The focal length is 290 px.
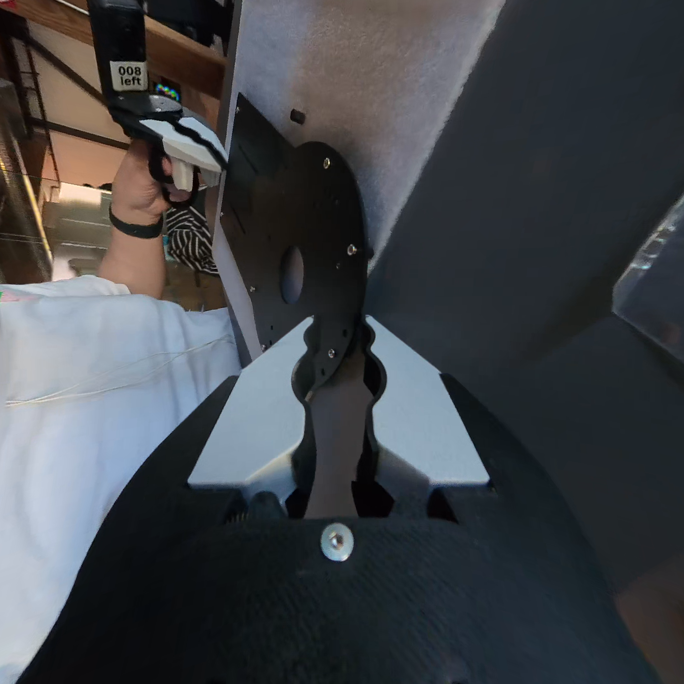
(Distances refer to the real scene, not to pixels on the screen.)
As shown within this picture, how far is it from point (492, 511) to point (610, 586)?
0.182 feet

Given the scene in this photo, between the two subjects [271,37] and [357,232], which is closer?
[357,232]

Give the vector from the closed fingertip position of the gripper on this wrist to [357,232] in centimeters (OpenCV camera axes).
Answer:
(0.9, -4.1, -1.2)

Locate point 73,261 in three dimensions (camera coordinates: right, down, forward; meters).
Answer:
(-2.378, -0.714, 2.538)

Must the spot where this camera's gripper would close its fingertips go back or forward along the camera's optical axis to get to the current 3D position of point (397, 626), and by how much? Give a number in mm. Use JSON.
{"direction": "back", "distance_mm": 112}

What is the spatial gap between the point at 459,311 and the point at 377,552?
0.283 feet

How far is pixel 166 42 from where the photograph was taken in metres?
2.32

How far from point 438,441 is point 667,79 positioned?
0.10 meters

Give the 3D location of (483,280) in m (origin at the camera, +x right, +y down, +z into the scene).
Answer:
(0.050, -0.022, 0.101)

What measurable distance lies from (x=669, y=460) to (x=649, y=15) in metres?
0.10

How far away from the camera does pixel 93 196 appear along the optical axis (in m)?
3.03

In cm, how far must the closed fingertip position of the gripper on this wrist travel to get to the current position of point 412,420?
8.5

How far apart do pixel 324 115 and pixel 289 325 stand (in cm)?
13.2

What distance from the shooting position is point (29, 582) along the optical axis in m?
0.18

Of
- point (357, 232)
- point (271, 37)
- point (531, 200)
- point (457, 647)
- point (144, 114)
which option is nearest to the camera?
point (457, 647)

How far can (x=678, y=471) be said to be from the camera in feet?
0.22

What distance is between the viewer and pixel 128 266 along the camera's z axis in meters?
0.45

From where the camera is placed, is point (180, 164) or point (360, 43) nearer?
point (360, 43)

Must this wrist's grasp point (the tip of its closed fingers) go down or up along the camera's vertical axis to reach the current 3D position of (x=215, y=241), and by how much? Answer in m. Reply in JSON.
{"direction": "up", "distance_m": 0.127}

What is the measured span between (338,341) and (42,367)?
278 millimetres

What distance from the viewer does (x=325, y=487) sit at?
0.639 ft

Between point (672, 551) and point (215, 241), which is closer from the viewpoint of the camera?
point (672, 551)

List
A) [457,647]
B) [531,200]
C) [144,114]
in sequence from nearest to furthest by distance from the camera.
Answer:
[457,647] < [531,200] < [144,114]

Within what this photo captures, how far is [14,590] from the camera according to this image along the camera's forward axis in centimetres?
18.1

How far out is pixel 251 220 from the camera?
255 millimetres

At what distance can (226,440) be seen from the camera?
7.3cm

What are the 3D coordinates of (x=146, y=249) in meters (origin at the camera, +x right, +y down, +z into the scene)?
(-0.302, -0.143, 0.443)
